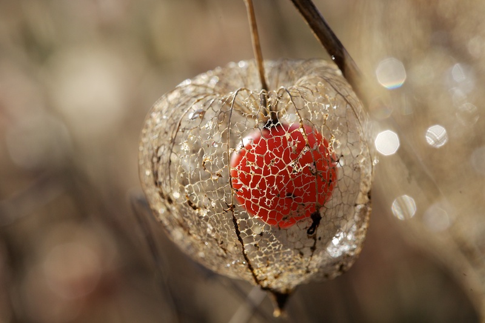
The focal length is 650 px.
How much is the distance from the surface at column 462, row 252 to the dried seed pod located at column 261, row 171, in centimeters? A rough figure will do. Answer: 5 centimeters
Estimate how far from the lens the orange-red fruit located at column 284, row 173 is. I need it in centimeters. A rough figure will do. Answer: 9 centimeters
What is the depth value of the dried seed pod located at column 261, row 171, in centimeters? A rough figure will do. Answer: 9 centimeters
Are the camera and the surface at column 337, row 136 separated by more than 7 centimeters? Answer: yes
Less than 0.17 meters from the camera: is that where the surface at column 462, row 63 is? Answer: yes
